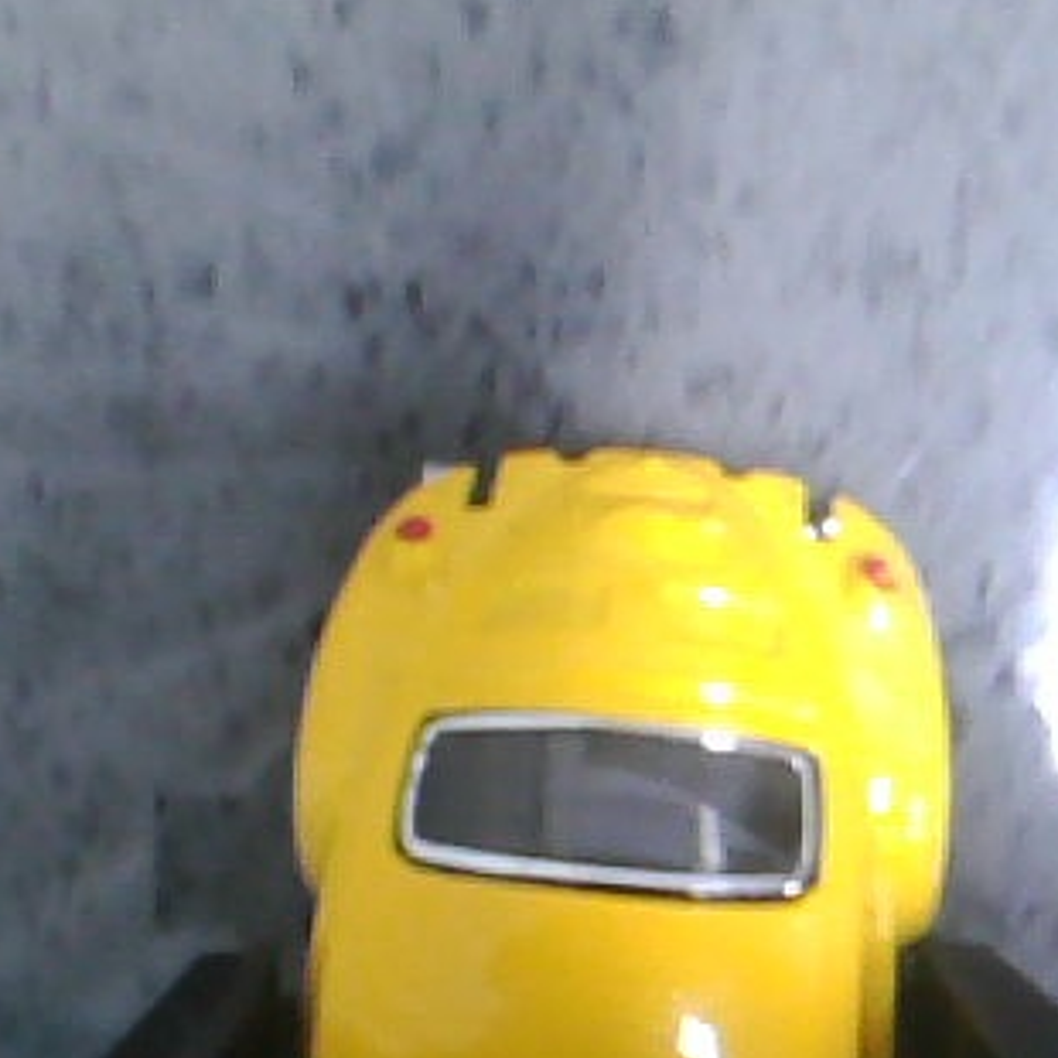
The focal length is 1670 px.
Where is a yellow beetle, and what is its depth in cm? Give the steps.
Position in the image: (626, 776)
Edges: (311, 1001), (890, 1034)
Apparent size = √((890 − 311)² + (1034 − 1001)²) = 580 px
Real size ≈ 3.9 cm
Distance = focal length × real size / apparent size = 1670 × 3.9 / 580 = 11.2 cm
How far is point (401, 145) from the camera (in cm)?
13.1
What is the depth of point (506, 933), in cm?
10.1
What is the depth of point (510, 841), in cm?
10.3
